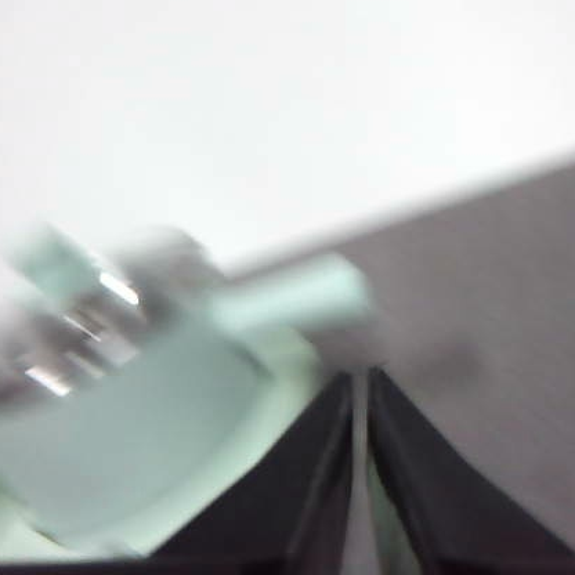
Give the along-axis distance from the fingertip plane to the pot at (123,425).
14.8 centimeters
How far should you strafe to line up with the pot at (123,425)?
left: 11.4 centimeters
